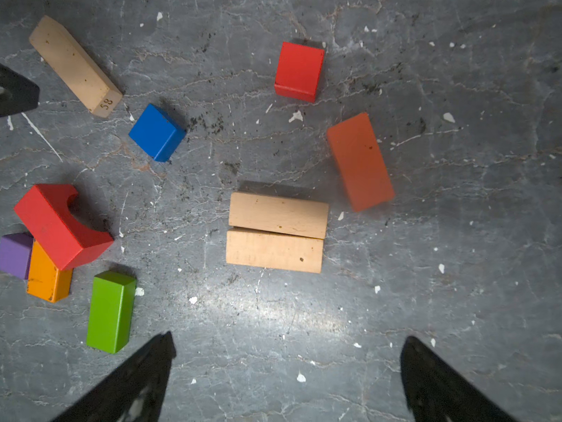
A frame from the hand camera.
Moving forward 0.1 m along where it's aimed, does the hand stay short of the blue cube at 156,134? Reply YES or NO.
YES
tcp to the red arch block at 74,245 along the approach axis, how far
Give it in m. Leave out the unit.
0.093
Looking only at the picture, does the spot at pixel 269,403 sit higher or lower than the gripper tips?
lower
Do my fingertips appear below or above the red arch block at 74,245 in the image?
below
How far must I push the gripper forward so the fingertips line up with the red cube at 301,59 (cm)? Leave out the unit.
13.0
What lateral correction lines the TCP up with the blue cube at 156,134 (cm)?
left 9.7
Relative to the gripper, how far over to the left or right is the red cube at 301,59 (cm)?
right 1.4
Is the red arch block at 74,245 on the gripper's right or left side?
left
